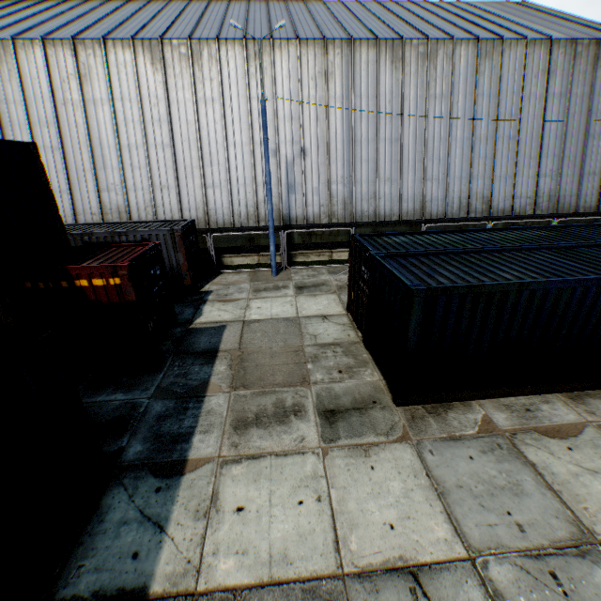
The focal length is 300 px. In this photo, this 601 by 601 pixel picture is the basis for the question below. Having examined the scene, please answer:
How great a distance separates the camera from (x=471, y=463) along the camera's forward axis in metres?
5.73

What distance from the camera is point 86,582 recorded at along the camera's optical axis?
4227 mm

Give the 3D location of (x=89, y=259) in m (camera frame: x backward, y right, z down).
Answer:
(-8.91, -6.25, -1.21)

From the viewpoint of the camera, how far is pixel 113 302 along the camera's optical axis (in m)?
8.37

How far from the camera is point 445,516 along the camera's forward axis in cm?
489

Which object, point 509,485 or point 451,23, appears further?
point 451,23

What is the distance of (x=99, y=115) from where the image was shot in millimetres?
16125

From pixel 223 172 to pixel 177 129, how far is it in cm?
320

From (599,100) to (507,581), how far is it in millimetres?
25943

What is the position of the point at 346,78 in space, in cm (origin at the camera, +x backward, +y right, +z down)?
(-1672, 259, -1236)

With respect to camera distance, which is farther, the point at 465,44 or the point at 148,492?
the point at 465,44

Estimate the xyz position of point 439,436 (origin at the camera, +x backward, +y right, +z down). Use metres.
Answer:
(-6.32, 2.93, 2.85)

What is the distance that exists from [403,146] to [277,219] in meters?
8.54

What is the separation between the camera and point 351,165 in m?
17.6

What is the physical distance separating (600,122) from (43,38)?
104ft

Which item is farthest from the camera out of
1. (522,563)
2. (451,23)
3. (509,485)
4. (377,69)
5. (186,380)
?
(451,23)

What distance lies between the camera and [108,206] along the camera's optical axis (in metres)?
17.0

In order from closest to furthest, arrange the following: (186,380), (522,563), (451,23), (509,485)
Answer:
(522,563) < (509,485) < (186,380) < (451,23)

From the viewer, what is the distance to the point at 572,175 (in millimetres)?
18750

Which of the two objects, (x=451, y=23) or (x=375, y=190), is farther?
(x=451, y=23)

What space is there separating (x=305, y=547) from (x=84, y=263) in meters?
8.83

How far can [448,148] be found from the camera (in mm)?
17797

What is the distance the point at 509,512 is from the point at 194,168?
61.7ft
